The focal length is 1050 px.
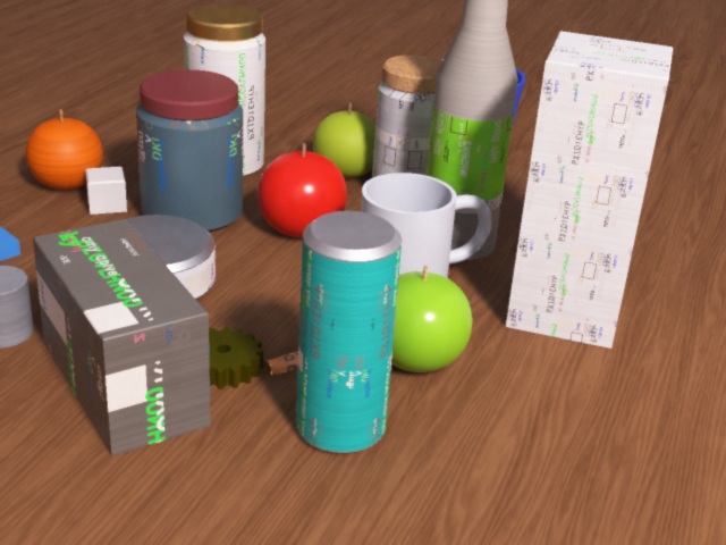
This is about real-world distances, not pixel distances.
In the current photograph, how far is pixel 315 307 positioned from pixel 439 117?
0.266 meters

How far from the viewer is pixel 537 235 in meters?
0.694

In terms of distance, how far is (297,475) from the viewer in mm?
587

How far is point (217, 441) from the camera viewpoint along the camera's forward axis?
609mm

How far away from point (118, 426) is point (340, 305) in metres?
0.145

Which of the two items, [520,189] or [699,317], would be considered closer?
[699,317]

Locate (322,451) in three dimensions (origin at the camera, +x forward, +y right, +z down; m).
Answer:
(0.607, -0.023, 0.103)

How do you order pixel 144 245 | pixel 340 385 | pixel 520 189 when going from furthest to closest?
pixel 520 189 → pixel 144 245 → pixel 340 385

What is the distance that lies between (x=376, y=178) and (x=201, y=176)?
0.139 meters

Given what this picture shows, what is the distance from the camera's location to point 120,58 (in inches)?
46.28

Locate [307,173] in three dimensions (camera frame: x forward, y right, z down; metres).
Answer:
(0.795, -0.042, -0.075)

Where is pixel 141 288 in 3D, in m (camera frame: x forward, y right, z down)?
(0.598, -0.126, 0.009)

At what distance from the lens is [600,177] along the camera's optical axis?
663mm

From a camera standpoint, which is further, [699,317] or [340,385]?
[699,317]

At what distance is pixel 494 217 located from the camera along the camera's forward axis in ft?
2.658

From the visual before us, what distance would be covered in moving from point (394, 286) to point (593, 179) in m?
0.178

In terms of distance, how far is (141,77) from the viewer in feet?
3.693

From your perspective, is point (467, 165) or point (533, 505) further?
point (467, 165)

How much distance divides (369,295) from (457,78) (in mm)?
259

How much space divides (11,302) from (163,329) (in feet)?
0.489

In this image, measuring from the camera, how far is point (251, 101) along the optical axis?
2.902 feet

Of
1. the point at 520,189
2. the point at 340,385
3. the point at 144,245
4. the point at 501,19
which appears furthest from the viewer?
the point at 520,189

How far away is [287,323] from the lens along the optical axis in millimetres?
723
